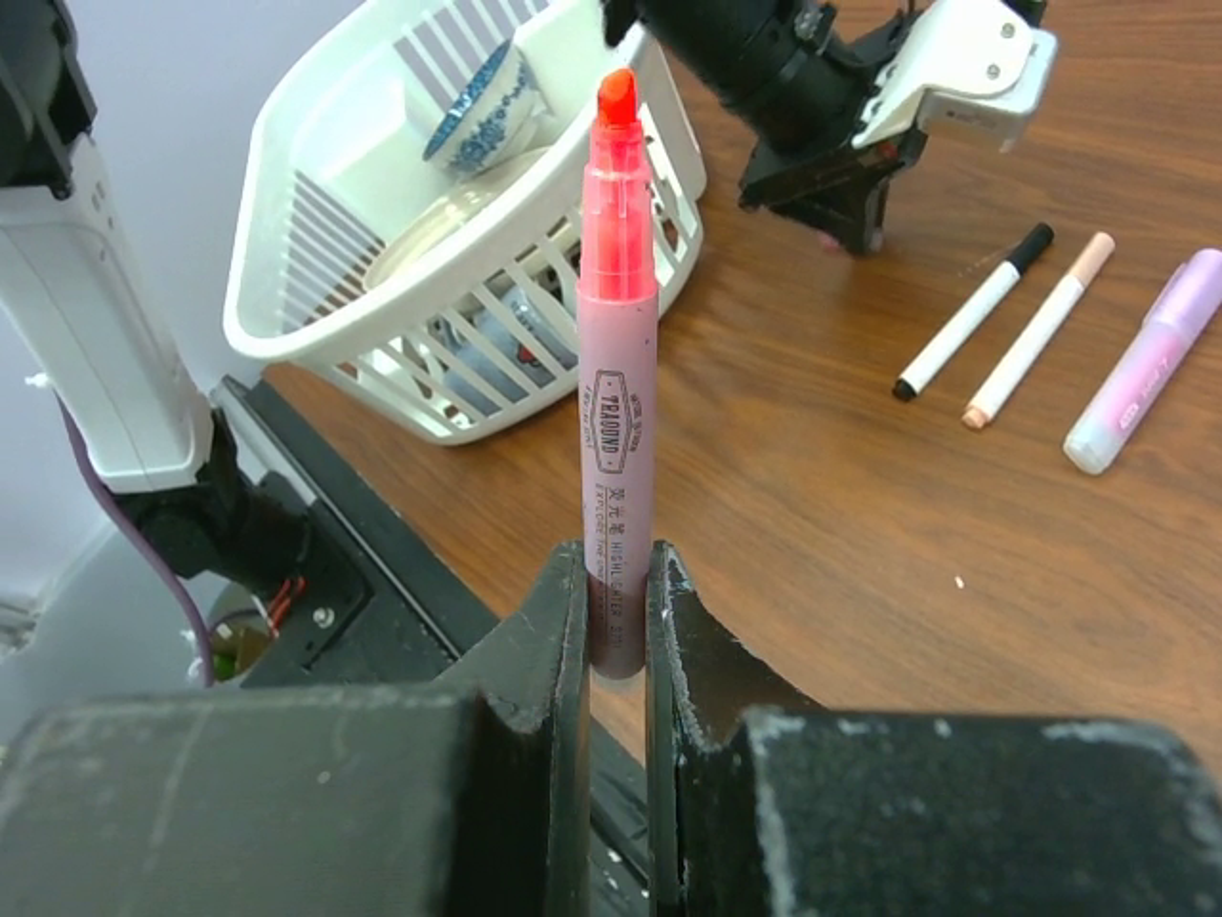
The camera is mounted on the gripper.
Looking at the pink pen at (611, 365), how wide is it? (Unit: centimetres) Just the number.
1.1
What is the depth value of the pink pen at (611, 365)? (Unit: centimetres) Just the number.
10.2
